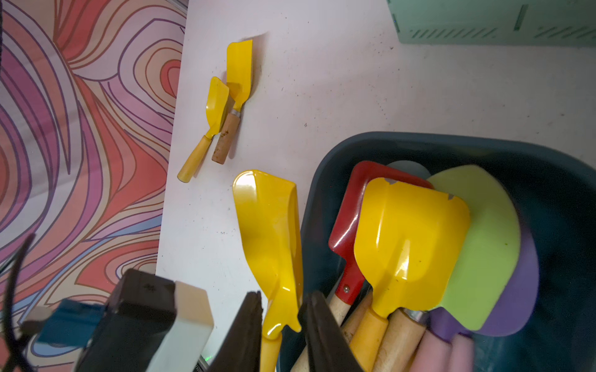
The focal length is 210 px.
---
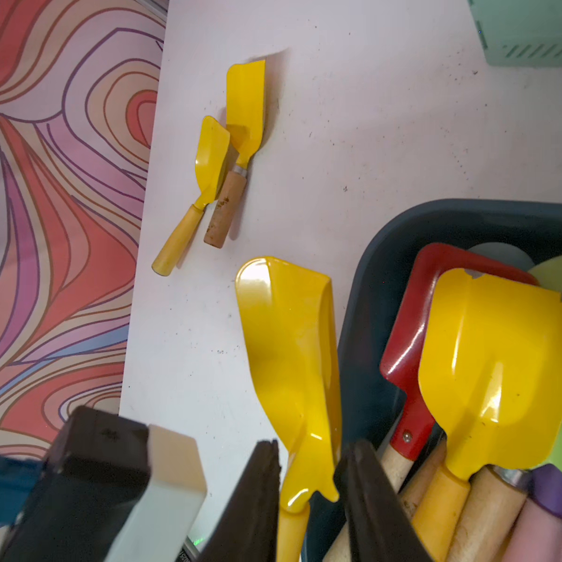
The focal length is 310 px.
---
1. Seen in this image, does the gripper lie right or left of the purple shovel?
left
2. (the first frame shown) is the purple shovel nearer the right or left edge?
right
